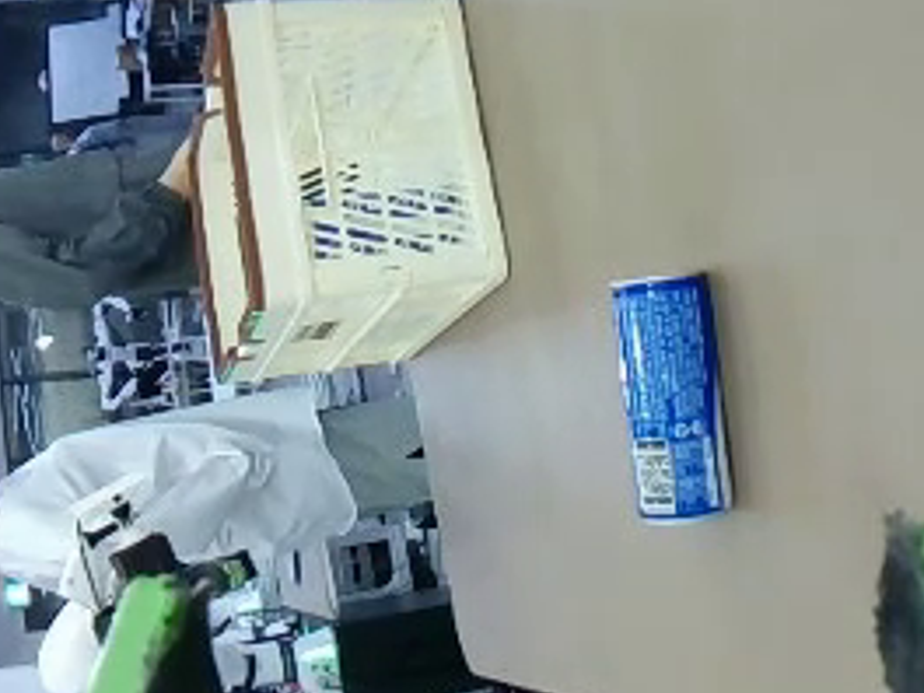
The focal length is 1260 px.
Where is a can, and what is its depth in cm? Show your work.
Location: (666, 397)
Edge pixels: (660, 277), (684, 521)
Apparent size = √((684 - 660)² + (521 - 277)²) = 245 px
True size ≈ 13.3 cm
Distance = focal length · true size / apparent size = 1260 · 13.3 / 245 = 68.4 cm
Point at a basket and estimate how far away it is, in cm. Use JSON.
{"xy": [355, 187], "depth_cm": 96.0}
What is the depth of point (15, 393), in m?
4.893
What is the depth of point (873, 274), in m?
0.539
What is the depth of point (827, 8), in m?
0.552
